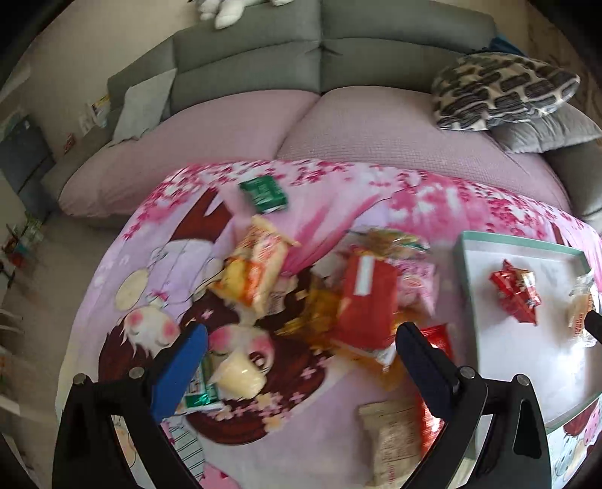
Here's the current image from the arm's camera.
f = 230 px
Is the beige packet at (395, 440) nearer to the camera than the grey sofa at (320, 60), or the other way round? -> beige packet
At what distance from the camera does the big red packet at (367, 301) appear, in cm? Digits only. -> 15.6
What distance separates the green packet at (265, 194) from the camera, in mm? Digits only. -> 284
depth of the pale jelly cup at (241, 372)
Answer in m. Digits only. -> 0.169
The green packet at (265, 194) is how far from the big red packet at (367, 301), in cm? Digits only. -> 19.3
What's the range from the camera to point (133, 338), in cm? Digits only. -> 21.3
